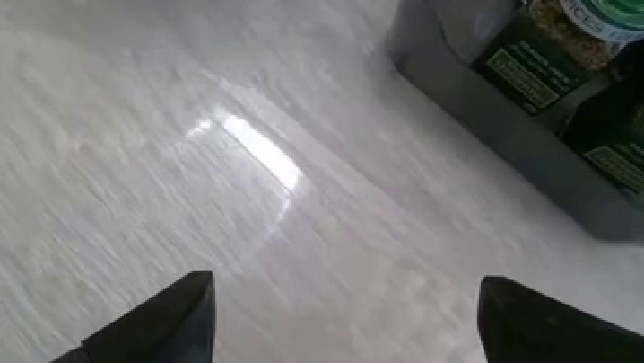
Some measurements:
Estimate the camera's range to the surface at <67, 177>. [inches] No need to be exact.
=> 11
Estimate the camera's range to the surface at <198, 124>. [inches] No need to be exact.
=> 12
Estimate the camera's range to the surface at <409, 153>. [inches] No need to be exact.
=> 12
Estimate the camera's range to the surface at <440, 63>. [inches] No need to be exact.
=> 11
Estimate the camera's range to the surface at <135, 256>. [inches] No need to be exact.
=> 11
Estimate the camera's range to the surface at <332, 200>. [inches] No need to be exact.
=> 12
